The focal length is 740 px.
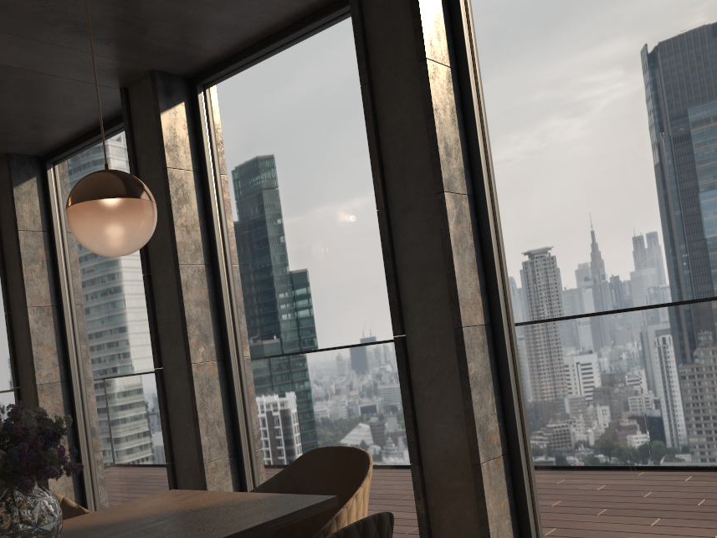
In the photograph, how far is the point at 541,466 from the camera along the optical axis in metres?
3.30

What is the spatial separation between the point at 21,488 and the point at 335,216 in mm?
2646

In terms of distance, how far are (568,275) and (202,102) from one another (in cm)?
267

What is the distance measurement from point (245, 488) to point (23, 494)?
2957 millimetres

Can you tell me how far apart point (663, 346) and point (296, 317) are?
205cm

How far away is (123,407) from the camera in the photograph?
5397mm

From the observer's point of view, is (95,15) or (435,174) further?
(95,15)

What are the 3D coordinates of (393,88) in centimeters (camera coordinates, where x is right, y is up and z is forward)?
(16, 83, 349)

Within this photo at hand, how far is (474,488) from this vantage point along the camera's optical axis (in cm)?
318

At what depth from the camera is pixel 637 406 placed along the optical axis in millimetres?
3032

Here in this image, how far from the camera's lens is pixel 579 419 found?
3188mm

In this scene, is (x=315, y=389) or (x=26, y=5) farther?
(x=315, y=389)

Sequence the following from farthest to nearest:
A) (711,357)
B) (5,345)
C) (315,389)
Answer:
(5,345) > (315,389) > (711,357)

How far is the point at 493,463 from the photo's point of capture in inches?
127

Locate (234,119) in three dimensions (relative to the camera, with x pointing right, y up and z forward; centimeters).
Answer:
(-75, 91, 459)

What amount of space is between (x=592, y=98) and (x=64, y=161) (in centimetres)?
423

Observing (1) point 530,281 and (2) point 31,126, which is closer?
(1) point 530,281

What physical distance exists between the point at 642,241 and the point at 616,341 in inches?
16.9

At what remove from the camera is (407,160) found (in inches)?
136

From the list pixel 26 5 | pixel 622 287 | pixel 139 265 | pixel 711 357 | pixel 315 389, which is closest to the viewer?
pixel 711 357

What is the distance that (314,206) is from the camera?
4173 mm

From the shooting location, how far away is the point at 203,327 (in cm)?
453

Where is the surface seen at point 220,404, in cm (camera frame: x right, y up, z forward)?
(-86, -84, 452)
